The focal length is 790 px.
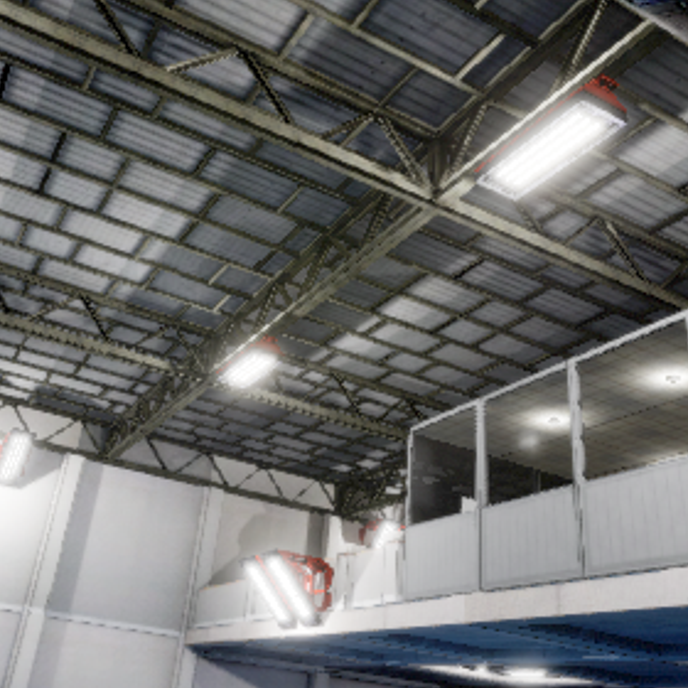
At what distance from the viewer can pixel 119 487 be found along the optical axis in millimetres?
21766

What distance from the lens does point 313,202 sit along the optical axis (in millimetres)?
11842

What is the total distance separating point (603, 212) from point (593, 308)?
9.95 ft

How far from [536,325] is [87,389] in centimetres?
1149

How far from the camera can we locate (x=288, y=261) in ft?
44.2

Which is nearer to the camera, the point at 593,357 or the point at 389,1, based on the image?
the point at 389,1

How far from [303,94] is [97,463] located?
14.9m

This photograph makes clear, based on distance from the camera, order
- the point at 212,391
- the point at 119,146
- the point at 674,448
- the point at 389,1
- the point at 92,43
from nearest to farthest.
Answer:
the point at 92,43
the point at 389,1
the point at 119,146
the point at 674,448
the point at 212,391

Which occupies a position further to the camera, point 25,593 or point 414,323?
point 25,593

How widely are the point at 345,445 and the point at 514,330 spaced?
827 centimetres

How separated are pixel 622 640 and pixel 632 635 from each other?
0.24 meters

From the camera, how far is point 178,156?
1104 centimetres

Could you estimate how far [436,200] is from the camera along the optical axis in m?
9.60

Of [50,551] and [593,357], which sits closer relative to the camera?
[593,357]

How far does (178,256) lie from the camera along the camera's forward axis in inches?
536

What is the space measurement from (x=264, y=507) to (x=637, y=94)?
17508 millimetres

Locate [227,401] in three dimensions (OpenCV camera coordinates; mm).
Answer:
(-2996, 1381, 19922)

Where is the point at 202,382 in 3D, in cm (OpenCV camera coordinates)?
(-286, 70, 1568)

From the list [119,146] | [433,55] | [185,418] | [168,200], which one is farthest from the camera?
[185,418]

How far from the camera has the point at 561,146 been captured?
8.12 m

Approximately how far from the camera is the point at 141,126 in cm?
1051

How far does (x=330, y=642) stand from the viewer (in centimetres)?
1824

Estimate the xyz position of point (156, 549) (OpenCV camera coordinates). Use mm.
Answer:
(-5190, 5508, 21776)
